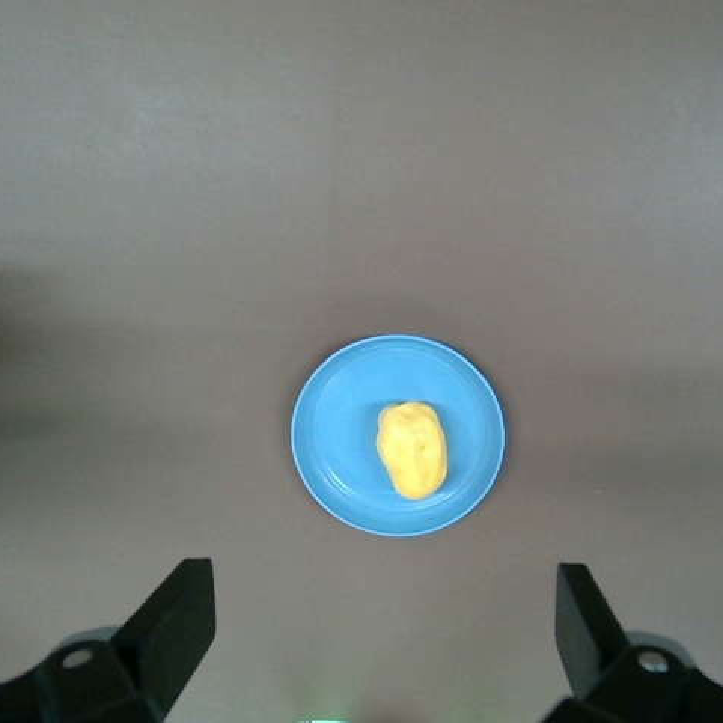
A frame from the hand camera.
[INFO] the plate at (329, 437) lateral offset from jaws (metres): 0.08 to the left
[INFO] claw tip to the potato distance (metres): 0.34
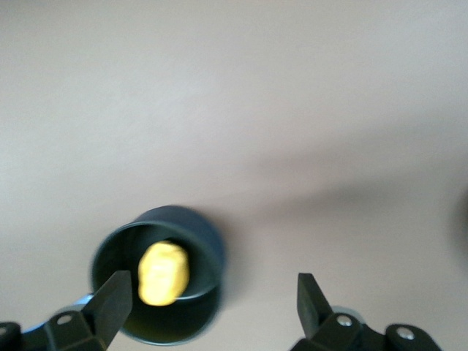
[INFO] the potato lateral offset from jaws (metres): 0.08 to the left
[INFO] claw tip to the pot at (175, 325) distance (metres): 0.27
